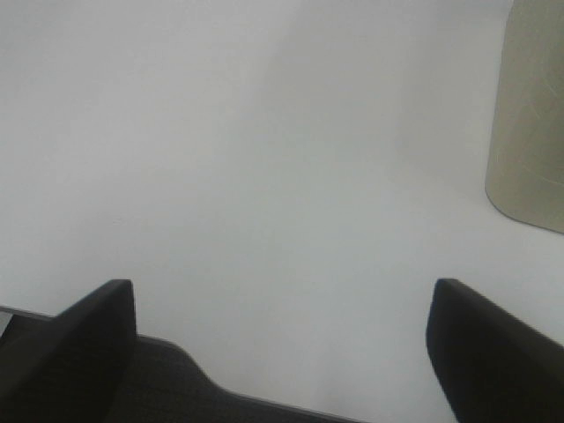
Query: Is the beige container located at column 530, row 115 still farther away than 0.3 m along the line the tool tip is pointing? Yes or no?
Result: no
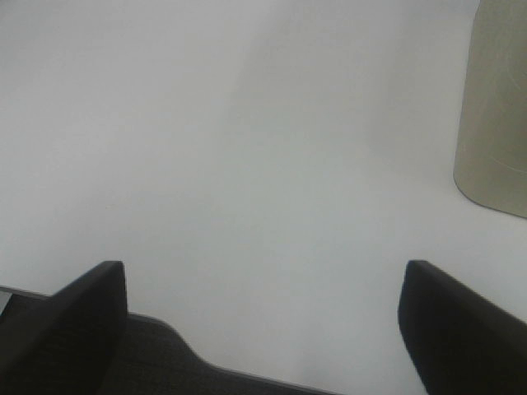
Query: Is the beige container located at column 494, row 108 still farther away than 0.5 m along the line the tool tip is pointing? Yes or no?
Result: no
